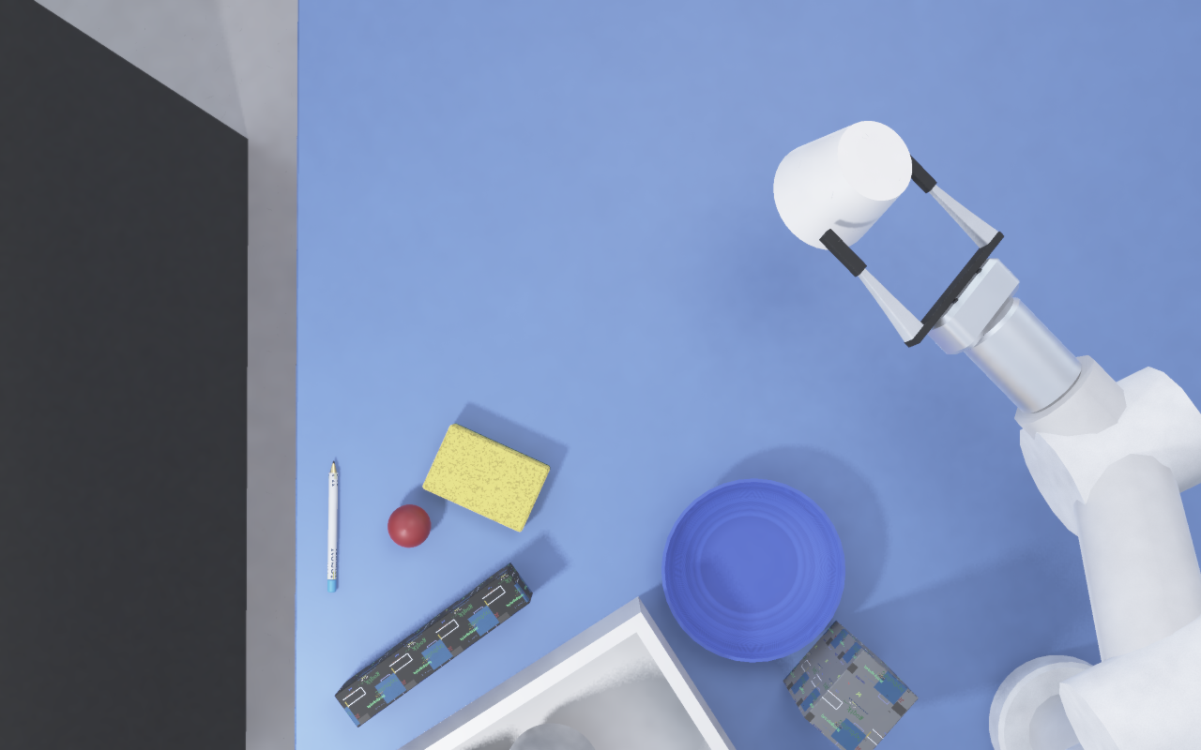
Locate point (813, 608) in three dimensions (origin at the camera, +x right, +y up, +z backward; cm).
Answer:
(19.6, -21.6, -113.4)

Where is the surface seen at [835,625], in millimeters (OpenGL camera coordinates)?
(219, -233, -1142)

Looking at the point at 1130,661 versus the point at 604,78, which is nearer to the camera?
the point at 1130,661

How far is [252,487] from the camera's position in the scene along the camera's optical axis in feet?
6.788

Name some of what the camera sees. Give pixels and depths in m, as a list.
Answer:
- box [433,645]: 1.104 m
- pen [332,530]: 1.145 m

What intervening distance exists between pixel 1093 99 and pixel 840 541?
478 mm

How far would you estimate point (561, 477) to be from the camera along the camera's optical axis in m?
1.153

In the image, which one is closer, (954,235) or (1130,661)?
(1130,661)

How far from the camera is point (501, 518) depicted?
3.696ft

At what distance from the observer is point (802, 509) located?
44.51 inches

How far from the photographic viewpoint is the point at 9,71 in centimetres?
123.2

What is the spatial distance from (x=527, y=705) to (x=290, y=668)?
104.3 cm

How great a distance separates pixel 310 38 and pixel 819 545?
0.670 meters

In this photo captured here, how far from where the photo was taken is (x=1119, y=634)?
823 millimetres

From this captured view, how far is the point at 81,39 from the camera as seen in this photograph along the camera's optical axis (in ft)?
4.595

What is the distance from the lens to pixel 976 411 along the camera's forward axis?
1152 millimetres

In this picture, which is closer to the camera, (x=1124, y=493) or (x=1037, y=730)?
(x=1124, y=493)

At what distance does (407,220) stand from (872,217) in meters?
0.453
